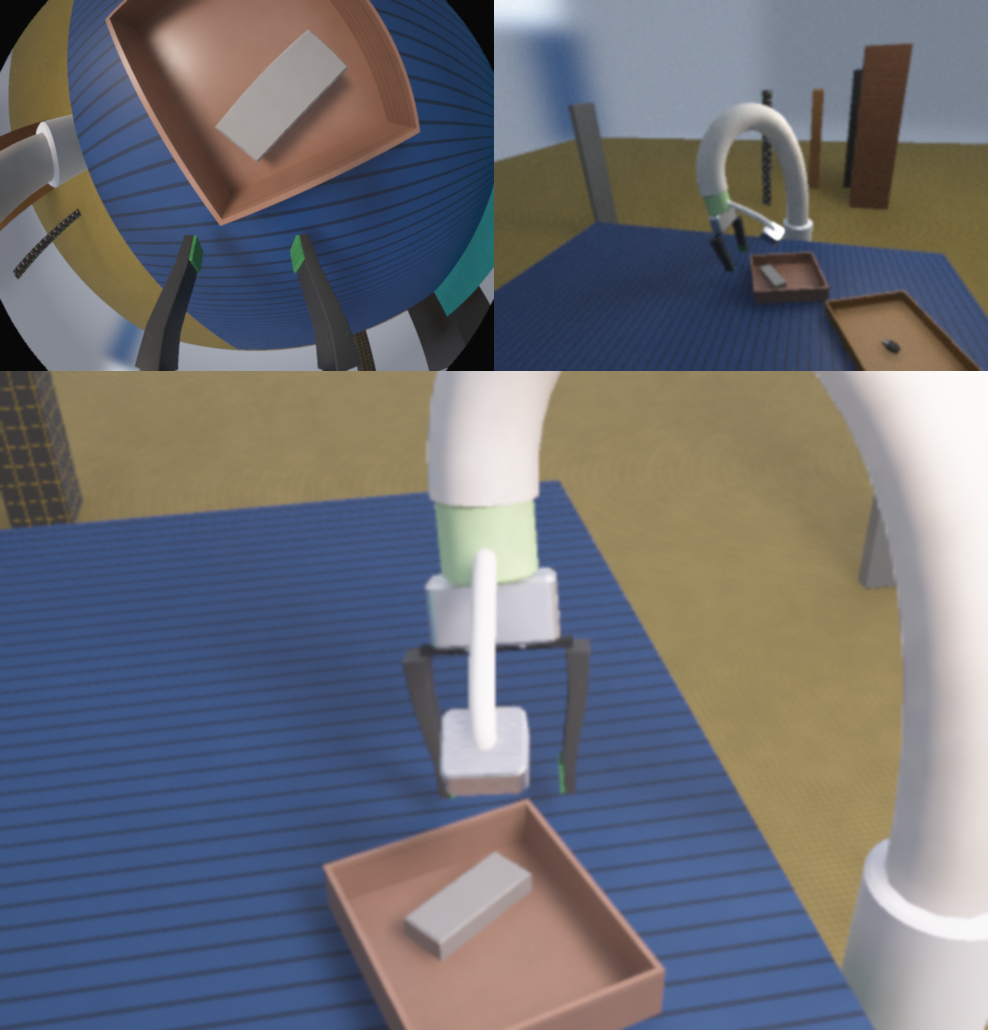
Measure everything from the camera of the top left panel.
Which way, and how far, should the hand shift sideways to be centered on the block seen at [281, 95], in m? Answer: right 0.017
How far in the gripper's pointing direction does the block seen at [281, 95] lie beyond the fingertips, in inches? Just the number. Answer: 0.8
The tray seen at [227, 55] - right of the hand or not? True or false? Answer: false
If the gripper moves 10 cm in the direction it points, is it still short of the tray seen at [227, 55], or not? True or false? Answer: false
